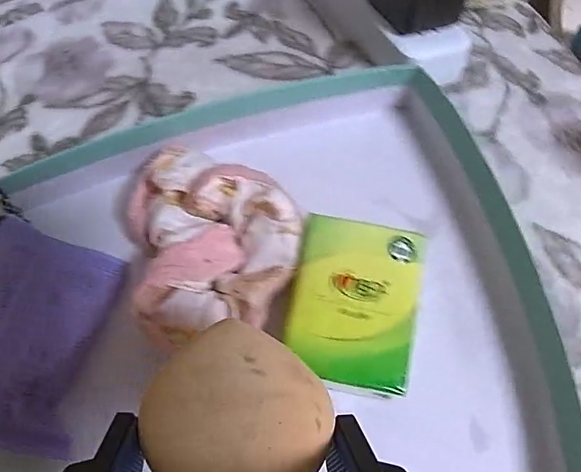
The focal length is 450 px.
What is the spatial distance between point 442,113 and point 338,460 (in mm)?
166

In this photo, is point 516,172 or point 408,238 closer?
point 408,238

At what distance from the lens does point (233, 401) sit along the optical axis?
0.098m

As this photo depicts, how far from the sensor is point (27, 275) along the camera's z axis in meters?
0.160

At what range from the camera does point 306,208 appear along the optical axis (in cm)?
20.6

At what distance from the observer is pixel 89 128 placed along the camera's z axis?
0.235 meters

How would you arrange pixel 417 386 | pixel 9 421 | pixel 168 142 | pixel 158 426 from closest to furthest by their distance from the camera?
pixel 158 426 → pixel 9 421 → pixel 417 386 → pixel 168 142

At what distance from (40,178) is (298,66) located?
15.3cm

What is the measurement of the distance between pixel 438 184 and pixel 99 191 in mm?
168

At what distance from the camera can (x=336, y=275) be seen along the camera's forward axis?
0.544 ft

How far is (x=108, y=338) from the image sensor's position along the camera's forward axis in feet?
0.593

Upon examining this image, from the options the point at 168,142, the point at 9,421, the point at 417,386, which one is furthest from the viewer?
the point at 168,142

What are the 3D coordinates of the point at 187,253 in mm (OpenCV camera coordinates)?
(-40, 6, 170)

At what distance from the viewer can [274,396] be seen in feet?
0.328

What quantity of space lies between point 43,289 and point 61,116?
0.129m

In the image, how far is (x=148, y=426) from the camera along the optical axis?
0.099m

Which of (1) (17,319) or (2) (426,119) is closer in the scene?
(1) (17,319)

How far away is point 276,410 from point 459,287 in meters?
0.122

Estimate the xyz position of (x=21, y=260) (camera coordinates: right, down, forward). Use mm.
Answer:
(-111, 7, 163)

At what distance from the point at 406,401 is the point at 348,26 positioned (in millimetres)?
212

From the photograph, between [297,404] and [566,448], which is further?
[566,448]

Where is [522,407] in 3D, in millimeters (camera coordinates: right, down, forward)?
(103, 69, 166)

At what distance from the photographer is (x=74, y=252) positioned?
18.1cm
